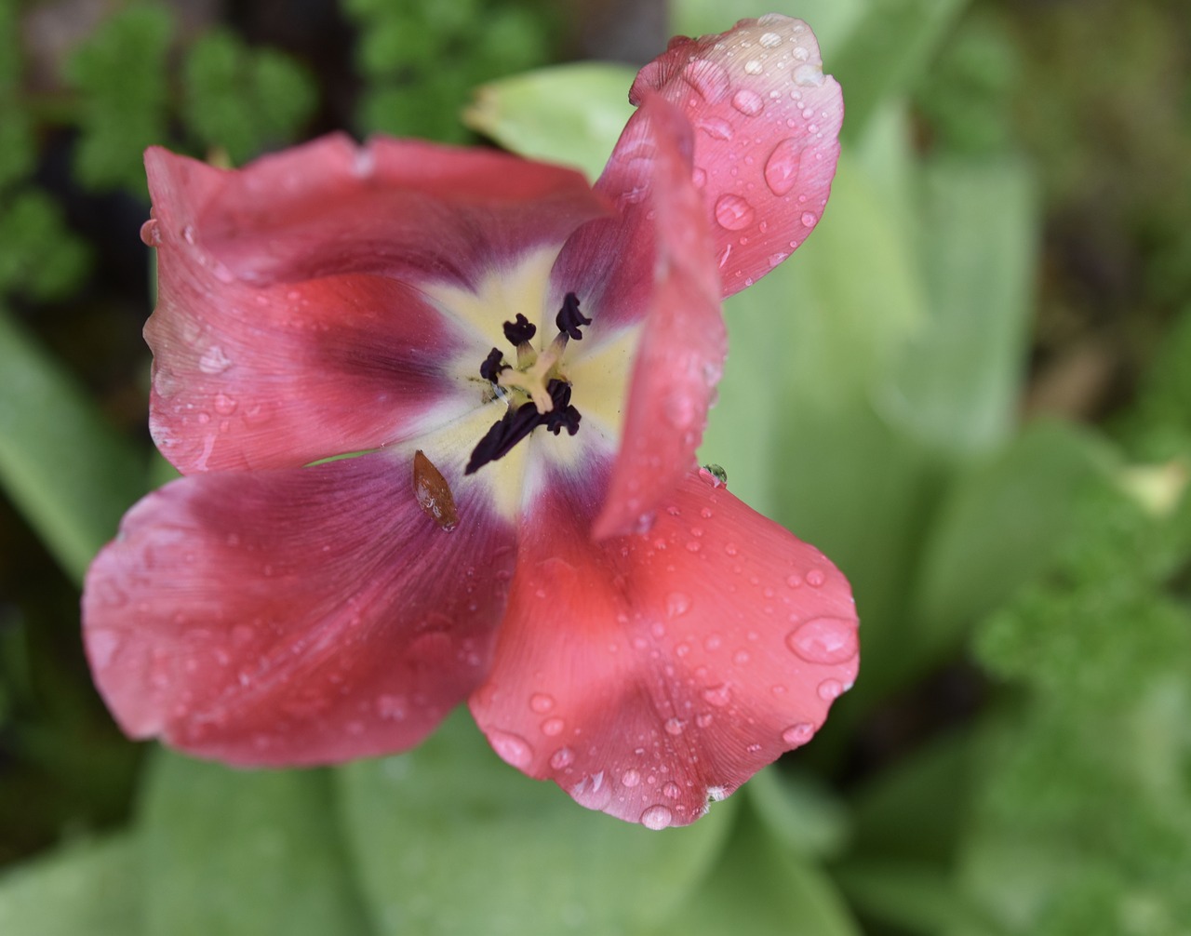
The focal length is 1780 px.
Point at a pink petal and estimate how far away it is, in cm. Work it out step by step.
Pixel: (662, 302)
Opposite edges: (648, 92), (648, 520)
Size in pixels = 520 - 92 = 428 px
Actual size ≈ 4.2 cm
Distance = focal length * actual size / size in pixels = 1780 * 4.2 / 428 = 17.5 cm
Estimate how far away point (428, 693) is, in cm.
19.7
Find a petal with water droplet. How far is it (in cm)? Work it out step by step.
Pixel: (293, 609)
Opposite edges: (86, 638), (504, 585)
Size in pixels = sqrt((504 - 86)^2 + (638 - 585)^2) = 421 px
Actual size ≈ 4.7 cm
Distance = focal length * actual size / size in pixels = 1780 * 4.7 / 421 = 19.9 cm
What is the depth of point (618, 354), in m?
0.23
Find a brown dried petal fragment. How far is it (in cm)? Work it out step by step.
Pixel: (434, 492)
Opposite edges: (415, 453), (450, 528)
Size in pixels = sqrt((450 - 415)^2 + (528 - 453)^2) = 83 px
Actual size ≈ 1.1 cm
Distance = focal length * actual size / size in pixels = 1780 * 1.1 / 83 = 23.6 cm
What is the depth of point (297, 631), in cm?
20.1
